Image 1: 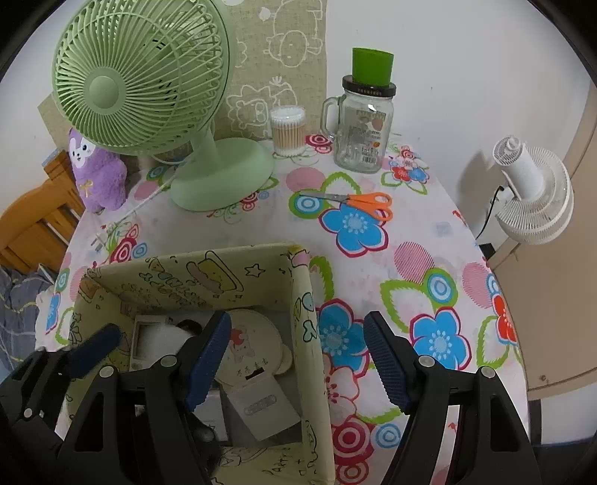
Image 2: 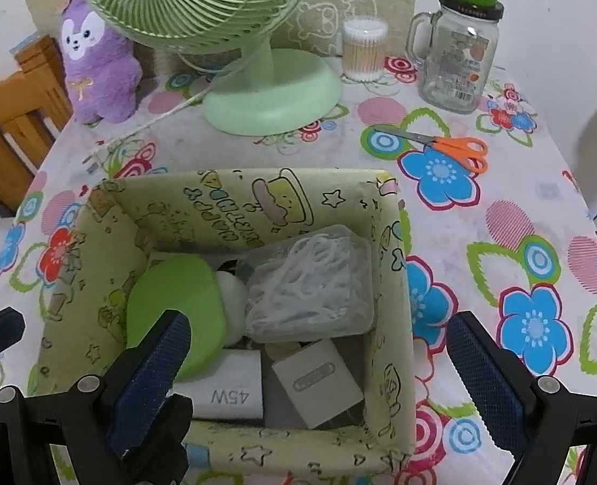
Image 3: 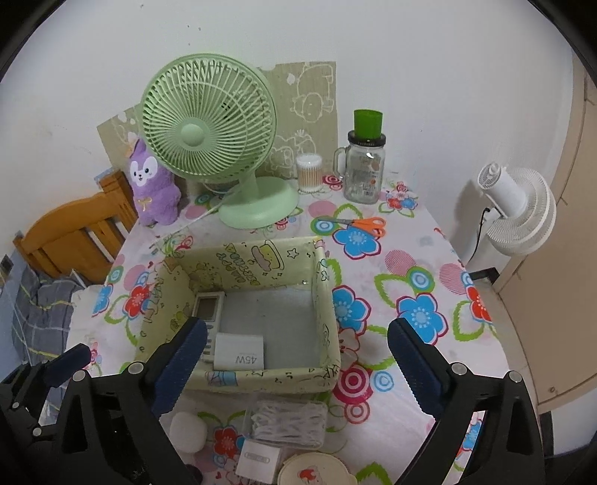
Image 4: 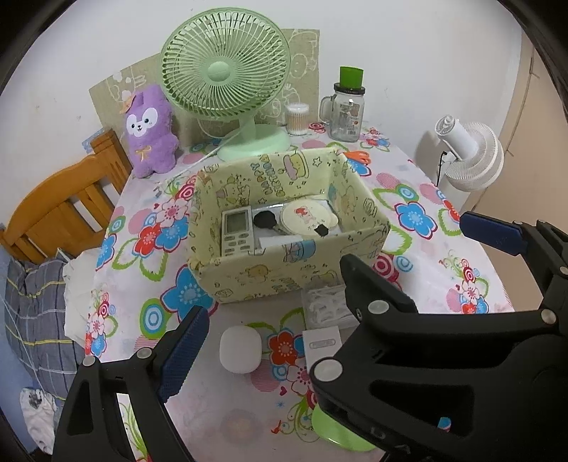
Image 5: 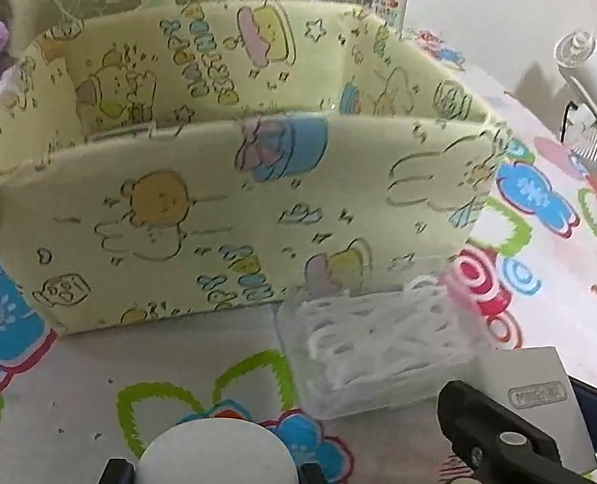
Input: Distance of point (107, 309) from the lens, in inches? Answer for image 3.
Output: roughly 12.7 inches
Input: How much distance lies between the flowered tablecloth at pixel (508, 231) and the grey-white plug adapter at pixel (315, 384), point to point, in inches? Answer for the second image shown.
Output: roughly 8.4 inches
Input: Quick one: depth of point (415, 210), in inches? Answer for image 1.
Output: roughly 11.1 inches
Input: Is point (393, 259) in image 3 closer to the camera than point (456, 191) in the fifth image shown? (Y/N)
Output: N
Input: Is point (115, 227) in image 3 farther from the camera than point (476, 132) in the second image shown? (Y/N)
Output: Y
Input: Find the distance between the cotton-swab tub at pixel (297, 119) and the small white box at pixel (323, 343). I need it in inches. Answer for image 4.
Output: roughly 18.8 inches
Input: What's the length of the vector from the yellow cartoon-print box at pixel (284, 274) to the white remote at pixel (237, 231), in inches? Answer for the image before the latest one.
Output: roughly 4.3 inches
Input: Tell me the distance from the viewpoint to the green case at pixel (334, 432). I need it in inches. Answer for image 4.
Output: roughly 6.3 inches
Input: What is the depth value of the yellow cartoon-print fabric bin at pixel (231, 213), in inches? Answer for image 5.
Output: roughly 5.6 inches
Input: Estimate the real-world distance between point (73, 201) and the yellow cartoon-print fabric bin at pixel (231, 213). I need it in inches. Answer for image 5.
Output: roughly 2.0 inches
